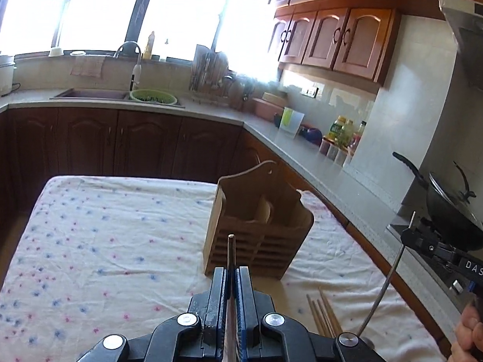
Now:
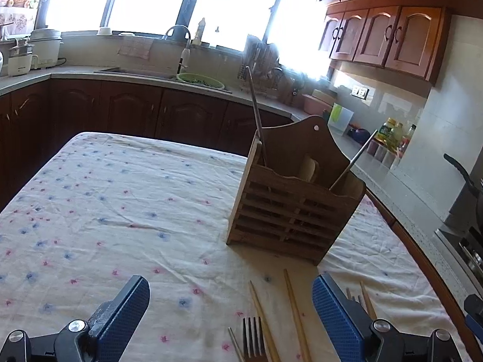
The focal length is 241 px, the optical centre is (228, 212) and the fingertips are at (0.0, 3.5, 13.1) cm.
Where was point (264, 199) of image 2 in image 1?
[231, 240]
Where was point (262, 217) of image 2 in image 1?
[231, 252]
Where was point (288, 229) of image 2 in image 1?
[253, 258]
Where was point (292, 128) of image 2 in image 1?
[248, 175]
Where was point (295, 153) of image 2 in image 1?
[253, 193]
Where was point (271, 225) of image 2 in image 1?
[239, 257]
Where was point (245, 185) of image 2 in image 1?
[215, 231]
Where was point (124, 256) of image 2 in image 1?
[129, 301]
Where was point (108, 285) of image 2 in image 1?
[124, 328]
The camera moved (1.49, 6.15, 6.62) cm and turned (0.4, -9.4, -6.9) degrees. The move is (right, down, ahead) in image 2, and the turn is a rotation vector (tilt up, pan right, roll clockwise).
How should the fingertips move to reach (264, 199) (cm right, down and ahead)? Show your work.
In image 1: (231, 240)
Lens distortion: small
Without the rotation = (231, 240) rotated by (-0.4, 9.4, 6.9) degrees = (267, 245)
Parallax in y = 245 - 199 = 46 px
Pixels from centre = 245 - 212 = 33 px
Depth = (focal length * move down - pixels from centre * move ahead) / parallax = (241 * 6.15 - 33 * 6.62) / 46 = (1482.15 - 218.46) / 46 = 1263.69 / 46 = 27.5 cm
Right of the camera = (x - centre x) * depth / focal length = (264 - 228) * 27.5 / 241 = 4.1 cm
Down from the camera = (y - centre y) * depth / focal length = (199 - 212) * 27.5 / 241 = -1.5 cm
From the fingertips = (right, down, depth) - fingertips = (4.1, -1.5, 27.5) - (0.0, 3.5, 13.1) = (4.1, -5.0, 14.4) cm
Between the fingers? no
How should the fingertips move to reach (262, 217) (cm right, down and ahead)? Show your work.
In image 1: (231, 252)
Lens distortion: small
Without the rotation = (231, 252) rotated by (-0.4, 9.4, 6.9) degrees = (266, 257)
Parallax in y = 257 - 217 = 40 px
Pixels from centre = 257 - 212 = 45 px
Depth = (focal length * move down - pixels from centre * move ahead) / parallax = (241 * 6.15 - 45 * 6.62) / 40 = (1482.15 - 297.9) / 40 = 1184.25 / 40 = 29.6 cm
Right of the camera = (x - centre x) * depth / focal length = (262 - 228) * 29.6 / 241 = 4.2 cm
Down from the camera = (y - centre y) * depth / focal length = (217 - 212) * 29.6 / 241 = 0.6 cm
From the fingertips = (right, down, depth) - fingertips = (4.2, 0.6, 29.6) - (0.0, 3.5, 13.1) = (4.2, -2.9, 16.5) cm
Between the fingers? no
